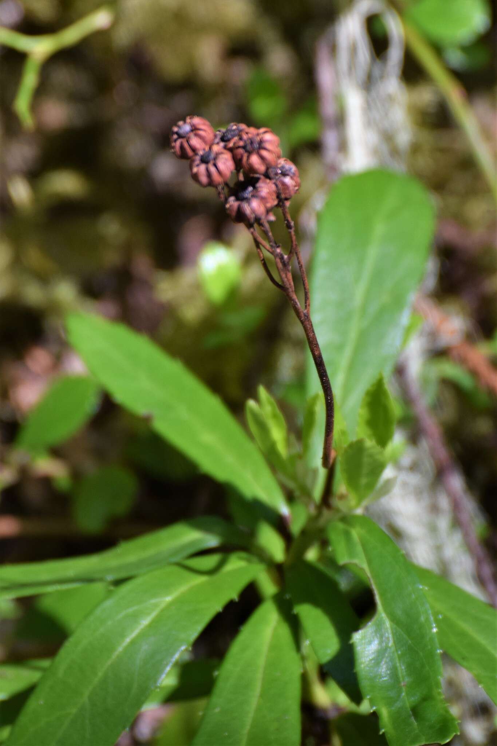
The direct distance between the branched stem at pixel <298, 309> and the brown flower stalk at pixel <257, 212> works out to 13 millimetres.
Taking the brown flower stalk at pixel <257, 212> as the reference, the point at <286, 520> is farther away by 38 millimetres.
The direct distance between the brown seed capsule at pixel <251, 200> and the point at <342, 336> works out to 50 millimetres.
